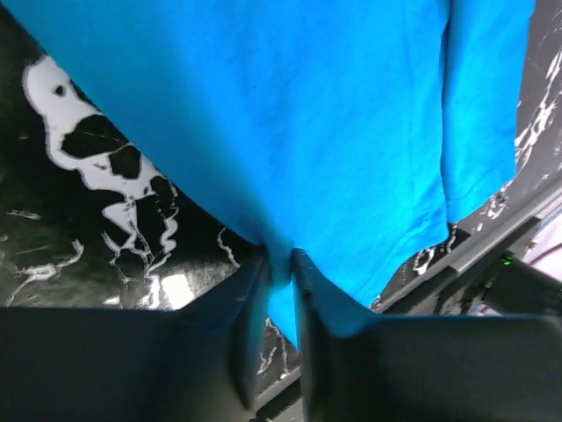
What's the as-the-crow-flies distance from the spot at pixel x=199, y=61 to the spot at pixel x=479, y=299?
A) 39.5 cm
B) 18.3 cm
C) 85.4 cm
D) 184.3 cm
A) 39.5 cm

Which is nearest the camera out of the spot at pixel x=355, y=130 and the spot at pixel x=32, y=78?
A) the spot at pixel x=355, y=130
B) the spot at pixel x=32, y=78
B) the spot at pixel x=32, y=78

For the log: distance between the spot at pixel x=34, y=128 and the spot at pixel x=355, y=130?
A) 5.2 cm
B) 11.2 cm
B) 11.2 cm

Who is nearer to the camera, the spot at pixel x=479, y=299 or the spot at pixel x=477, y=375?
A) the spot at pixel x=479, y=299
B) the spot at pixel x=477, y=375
B) the spot at pixel x=477, y=375

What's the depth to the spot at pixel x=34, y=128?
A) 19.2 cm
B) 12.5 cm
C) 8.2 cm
C) 8.2 cm

